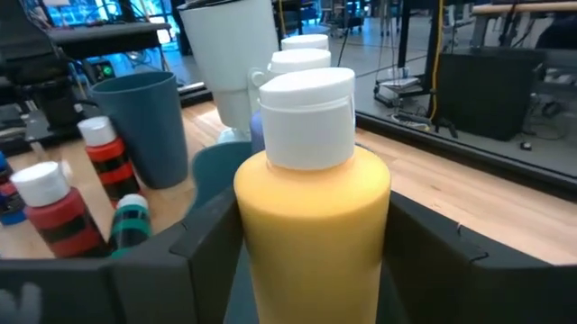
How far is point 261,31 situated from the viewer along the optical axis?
1.071 feet

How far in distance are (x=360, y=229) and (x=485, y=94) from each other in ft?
7.91

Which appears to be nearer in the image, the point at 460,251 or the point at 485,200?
the point at 460,251

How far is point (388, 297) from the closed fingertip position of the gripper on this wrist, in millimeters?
124

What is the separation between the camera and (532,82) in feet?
5.96

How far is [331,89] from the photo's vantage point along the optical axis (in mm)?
73

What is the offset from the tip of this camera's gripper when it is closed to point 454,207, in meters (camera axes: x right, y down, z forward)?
(0.151, 0.023, 0.168)

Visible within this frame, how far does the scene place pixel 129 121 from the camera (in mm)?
292

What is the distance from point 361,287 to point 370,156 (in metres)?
0.04

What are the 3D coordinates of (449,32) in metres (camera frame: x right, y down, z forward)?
(1.349, -1.082, 2.390)

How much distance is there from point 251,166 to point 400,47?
3.37 m

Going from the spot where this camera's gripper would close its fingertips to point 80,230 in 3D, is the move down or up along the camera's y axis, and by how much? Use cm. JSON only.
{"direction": "down", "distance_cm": 3.2}

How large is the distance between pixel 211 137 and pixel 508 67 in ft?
7.08

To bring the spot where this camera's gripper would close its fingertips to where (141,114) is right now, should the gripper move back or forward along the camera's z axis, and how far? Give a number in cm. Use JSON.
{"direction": "forward", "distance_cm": 18.3}

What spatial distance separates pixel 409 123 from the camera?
2.37 metres

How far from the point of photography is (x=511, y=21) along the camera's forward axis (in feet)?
6.82

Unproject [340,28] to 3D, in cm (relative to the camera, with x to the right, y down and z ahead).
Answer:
(105.6, -263.5, 565.8)

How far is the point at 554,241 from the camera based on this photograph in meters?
0.23

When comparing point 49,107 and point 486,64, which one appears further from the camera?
point 486,64

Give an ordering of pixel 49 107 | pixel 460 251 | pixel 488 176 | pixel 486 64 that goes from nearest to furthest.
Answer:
pixel 460 251 < pixel 488 176 < pixel 49 107 < pixel 486 64

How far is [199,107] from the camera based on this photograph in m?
0.61

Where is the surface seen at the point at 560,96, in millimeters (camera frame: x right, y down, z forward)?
(2130, -521, 2249)

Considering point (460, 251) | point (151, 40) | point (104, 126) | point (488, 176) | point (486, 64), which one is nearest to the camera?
point (460, 251)

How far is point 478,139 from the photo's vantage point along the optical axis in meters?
2.10

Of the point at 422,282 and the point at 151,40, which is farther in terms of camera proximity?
the point at 151,40

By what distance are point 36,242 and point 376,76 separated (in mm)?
3709

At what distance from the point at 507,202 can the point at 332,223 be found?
284 millimetres
